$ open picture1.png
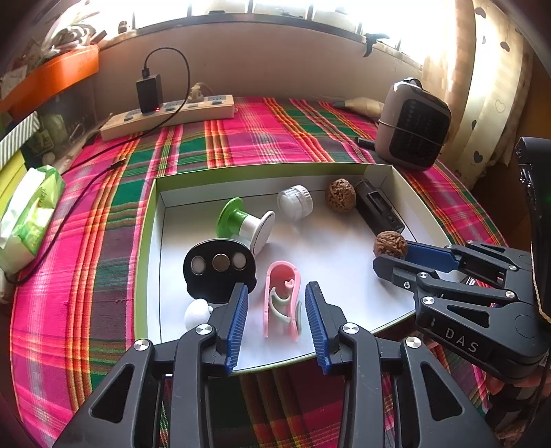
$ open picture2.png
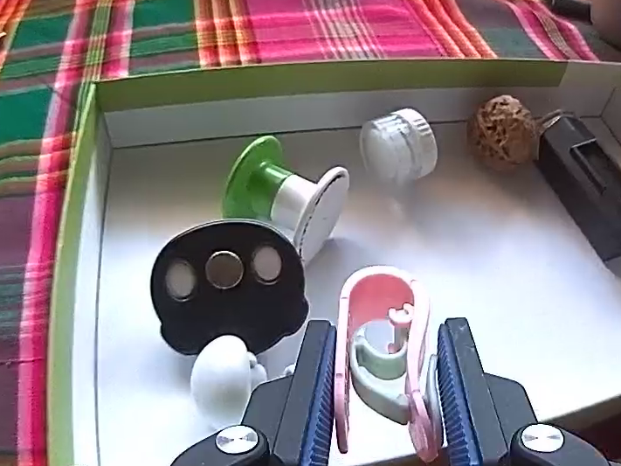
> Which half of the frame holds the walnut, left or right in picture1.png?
Right
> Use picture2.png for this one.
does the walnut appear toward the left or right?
Right
